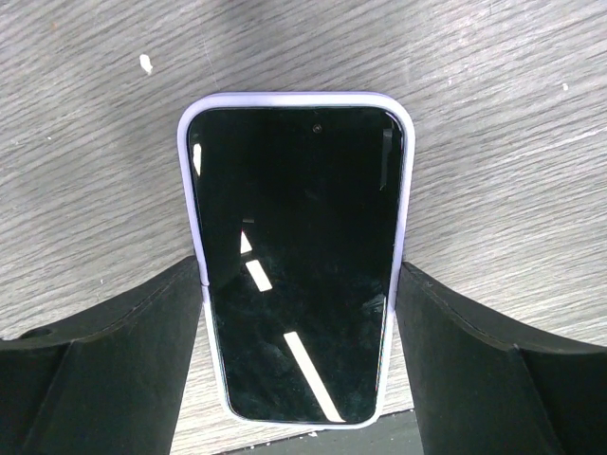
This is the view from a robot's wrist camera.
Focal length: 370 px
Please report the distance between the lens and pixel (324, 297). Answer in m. It's roughly 0.145 m from the lens.
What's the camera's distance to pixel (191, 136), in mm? About 121 mm from the camera.
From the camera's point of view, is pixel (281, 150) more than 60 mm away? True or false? true
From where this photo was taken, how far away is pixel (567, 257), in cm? Its depth is about 14.7 cm.
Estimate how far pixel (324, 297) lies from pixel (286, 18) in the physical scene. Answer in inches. The distance is about 3.8 in.
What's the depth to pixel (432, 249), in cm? 14.6 cm.
